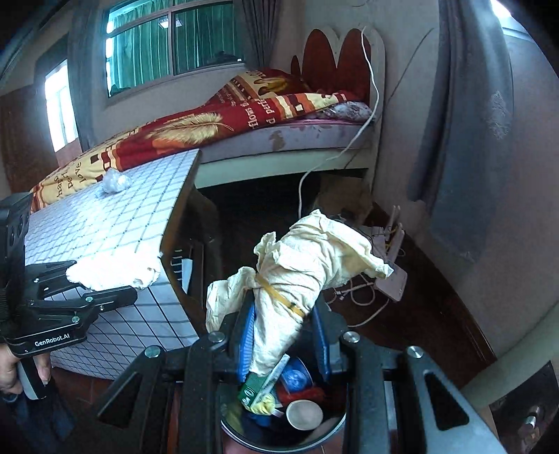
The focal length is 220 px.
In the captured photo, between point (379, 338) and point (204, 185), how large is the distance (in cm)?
81.0

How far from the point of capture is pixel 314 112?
700 mm

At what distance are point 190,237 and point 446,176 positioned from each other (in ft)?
2.895

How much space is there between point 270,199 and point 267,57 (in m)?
1.558

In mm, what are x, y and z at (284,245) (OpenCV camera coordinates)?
(2, 2, 108)

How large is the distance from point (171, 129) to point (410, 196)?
81.9cm

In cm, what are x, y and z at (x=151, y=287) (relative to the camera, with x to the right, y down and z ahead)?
(-17.5, 6.2, 24.7)

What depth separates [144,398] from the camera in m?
0.041

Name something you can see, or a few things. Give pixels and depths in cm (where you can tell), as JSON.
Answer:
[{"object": "bin", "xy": [245, 437]}, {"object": "rubber band", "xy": [280, 297]}, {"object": "clear plastic wad", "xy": [115, 181]}, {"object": "checkered table", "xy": [115, 223], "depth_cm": 29.9}]

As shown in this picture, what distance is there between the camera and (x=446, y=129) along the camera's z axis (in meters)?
0.348

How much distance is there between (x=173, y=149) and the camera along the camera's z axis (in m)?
0.620

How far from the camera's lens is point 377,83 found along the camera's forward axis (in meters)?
0.644

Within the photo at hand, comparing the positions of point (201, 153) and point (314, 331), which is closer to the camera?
point (314, 331)

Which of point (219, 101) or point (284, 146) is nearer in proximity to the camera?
point (284, 146)

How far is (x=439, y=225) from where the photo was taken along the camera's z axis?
0.421 meters

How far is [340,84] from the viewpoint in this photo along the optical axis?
87.0 centimetres

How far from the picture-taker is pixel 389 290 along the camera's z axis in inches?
25.37

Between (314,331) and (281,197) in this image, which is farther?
(281,197)
